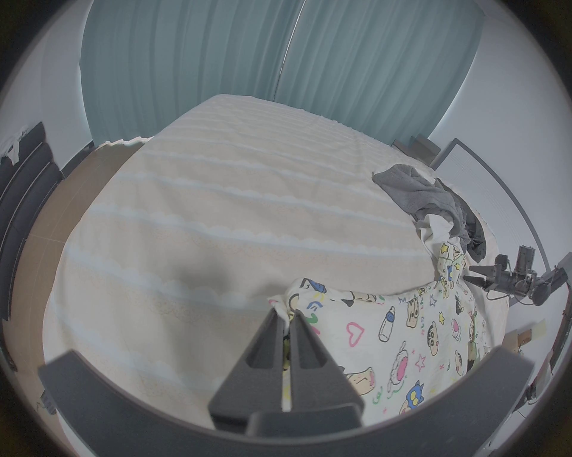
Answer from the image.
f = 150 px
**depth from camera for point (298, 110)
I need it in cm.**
73.9 cm.

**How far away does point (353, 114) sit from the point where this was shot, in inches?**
40.1 in.

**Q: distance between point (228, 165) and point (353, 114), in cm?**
129.4 cm.

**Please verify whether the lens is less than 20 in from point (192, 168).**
Yes.

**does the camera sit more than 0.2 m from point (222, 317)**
No.

